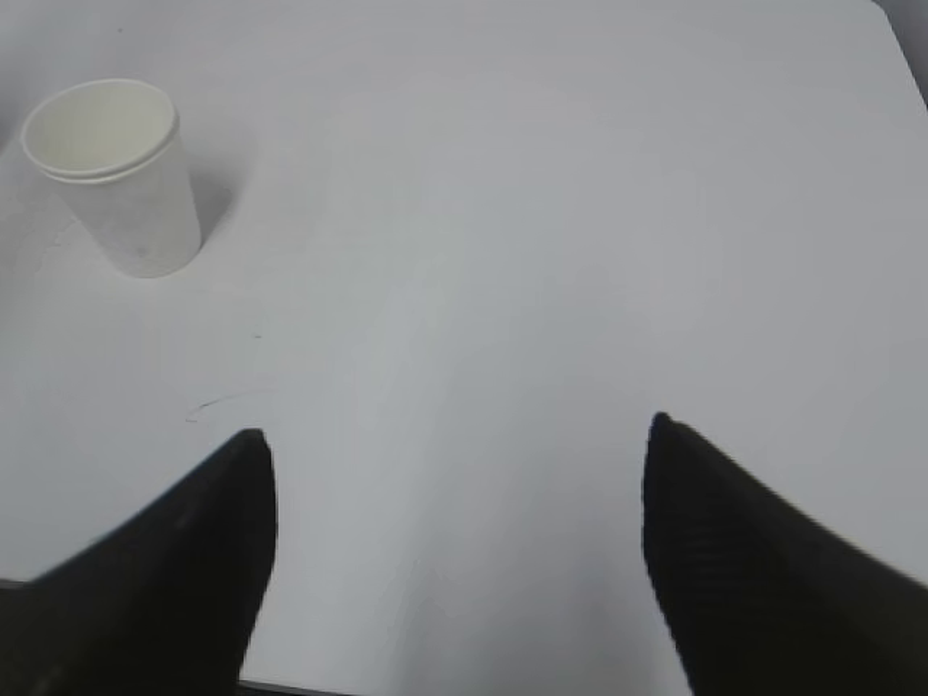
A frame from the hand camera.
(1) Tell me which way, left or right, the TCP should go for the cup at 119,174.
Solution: left
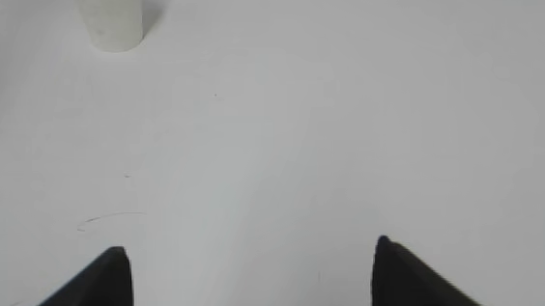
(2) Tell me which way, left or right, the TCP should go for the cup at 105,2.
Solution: left
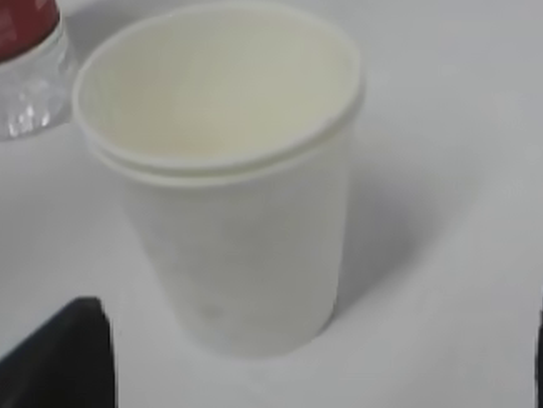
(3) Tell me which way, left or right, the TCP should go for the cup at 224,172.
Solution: left
